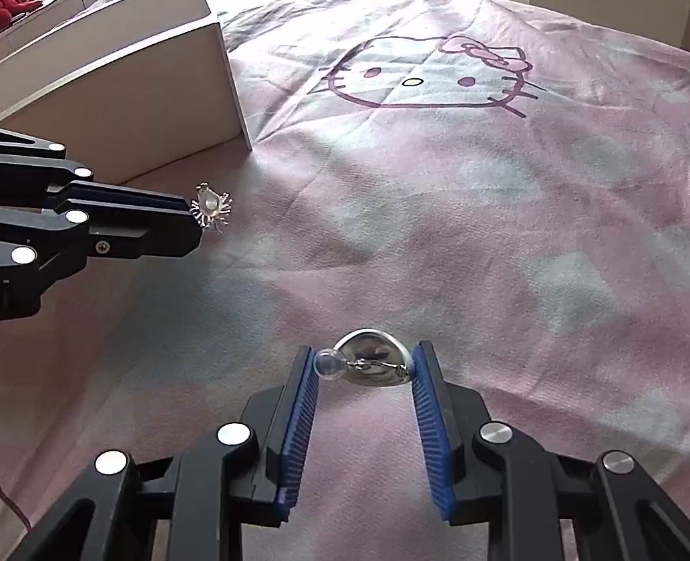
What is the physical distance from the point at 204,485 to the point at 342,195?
17.1 cm

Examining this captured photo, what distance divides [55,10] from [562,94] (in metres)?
1.83

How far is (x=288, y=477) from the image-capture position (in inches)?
3.03

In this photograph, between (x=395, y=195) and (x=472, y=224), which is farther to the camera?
(x=395, y=195)

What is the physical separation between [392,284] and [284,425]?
102mm

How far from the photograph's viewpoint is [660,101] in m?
0.22

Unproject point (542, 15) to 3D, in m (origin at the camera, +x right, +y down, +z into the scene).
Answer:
(0.211, -0.282, 0.336)

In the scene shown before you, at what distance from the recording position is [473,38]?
0.29 m

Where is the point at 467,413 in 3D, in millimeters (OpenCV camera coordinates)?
(28, 32, 90)

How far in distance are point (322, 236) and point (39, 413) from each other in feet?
0.59

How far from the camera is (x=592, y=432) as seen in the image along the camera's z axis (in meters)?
0.12

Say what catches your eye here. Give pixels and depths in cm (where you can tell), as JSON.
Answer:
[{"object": "clear bead", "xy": [330, 364]}, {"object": "white box", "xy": [153, 73], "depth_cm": 21.1}]

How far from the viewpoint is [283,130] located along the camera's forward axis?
269 millimetres

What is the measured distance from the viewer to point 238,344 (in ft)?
0.58

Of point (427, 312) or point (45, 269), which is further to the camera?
point (427, 312)

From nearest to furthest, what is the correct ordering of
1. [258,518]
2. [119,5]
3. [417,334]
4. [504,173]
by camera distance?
[258,518] → [417,334] → [504,173] → [119,5]

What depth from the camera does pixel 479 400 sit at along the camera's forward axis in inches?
3.73

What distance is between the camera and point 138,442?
0.15m
